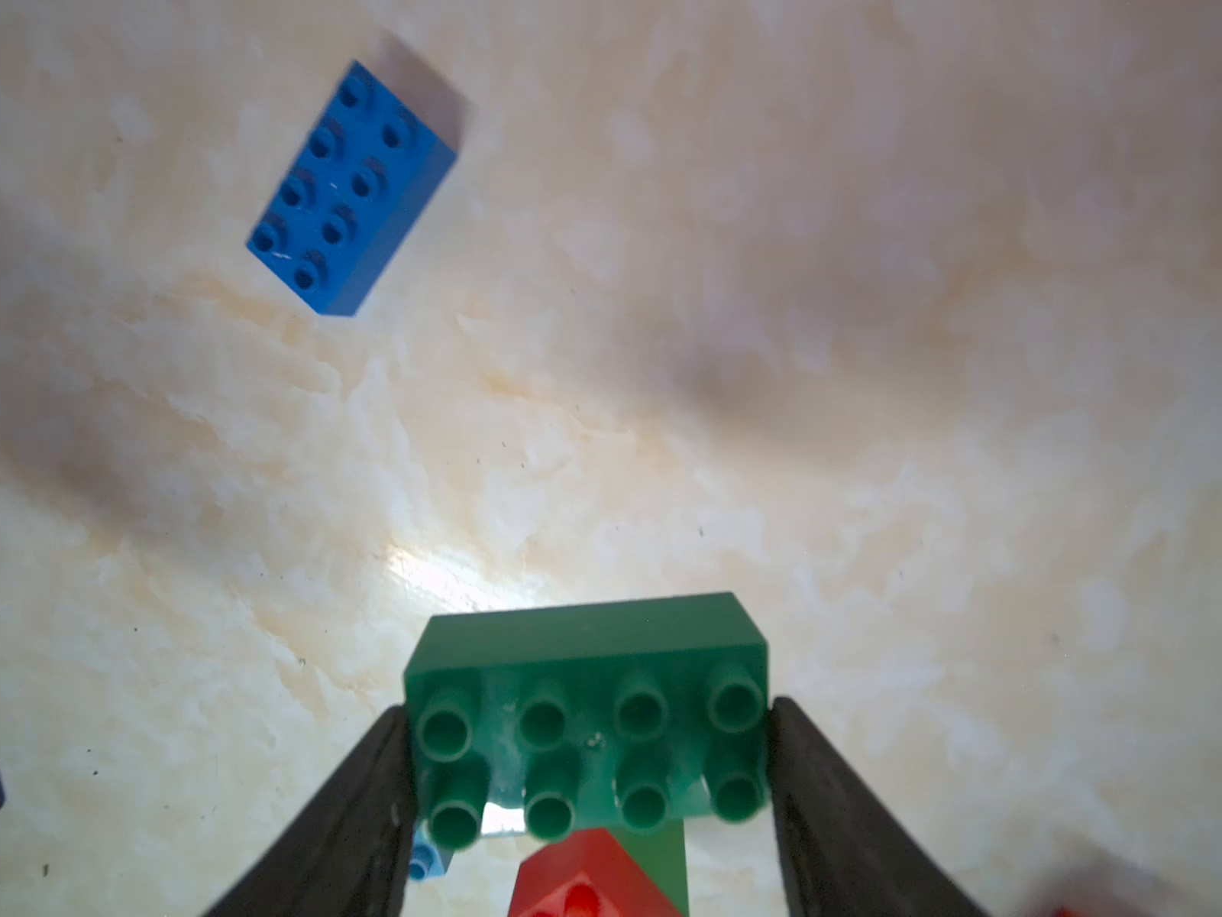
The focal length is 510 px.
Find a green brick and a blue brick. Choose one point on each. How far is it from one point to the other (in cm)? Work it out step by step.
Green brick: pixel (589, 714), depth ≈ 8.4 cm
Blue brick: pixel (370, 166), depth ≈ 14.9 cm
Difference in the image plane ≈ 13.3 cm
Depth difference = 14.9 - 8.4 = 6.5 cm
Distance = √(difference in the image plane² + depth difference²) = √(13.3² + 6.5²) = 14.8 cm
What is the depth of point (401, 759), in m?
0.08
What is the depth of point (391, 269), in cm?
17.6
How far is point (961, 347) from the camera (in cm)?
16.1
